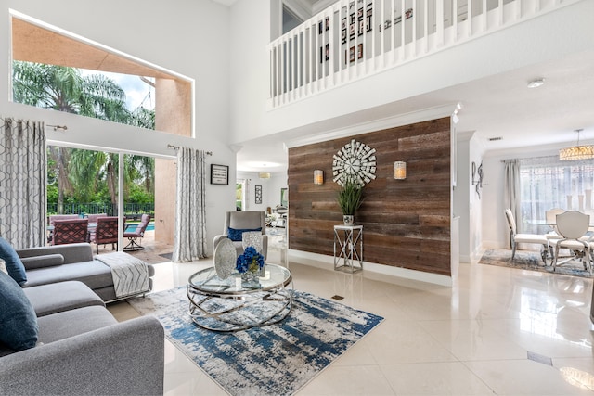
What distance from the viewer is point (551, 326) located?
7.97ft

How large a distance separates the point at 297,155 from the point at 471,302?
372 centimetres

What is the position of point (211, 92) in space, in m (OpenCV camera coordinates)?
(-1.74, -2.14, 5.33)

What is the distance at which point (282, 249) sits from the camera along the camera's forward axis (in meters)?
5.79

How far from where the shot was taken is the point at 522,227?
6.51 meters

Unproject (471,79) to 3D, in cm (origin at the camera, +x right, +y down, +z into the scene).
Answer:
(182, -124, 275)

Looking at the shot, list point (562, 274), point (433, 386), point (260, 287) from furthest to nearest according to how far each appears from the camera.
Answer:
point (562, 274) > point (260, 287) > point (433, 386)

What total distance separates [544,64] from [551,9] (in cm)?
44

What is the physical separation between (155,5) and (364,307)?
224 inches

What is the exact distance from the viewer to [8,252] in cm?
216

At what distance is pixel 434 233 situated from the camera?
366 centimetres

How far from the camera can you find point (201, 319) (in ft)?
8.25

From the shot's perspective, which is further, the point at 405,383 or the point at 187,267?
the point at 187,267

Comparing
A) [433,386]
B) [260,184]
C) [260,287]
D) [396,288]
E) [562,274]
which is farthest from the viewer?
[260,184]

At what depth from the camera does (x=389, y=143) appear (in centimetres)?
409

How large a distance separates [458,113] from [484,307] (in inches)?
103

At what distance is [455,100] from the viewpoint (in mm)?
3330

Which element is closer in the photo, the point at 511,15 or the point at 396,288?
the point at 511,15

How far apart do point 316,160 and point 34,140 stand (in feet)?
13.3

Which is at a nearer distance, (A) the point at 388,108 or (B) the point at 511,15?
(B) the point at 511,15

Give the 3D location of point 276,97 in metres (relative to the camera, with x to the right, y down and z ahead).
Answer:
(-0.37, -1.77, 4.64)

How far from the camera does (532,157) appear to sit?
20.7 ft

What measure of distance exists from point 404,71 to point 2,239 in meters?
4.37
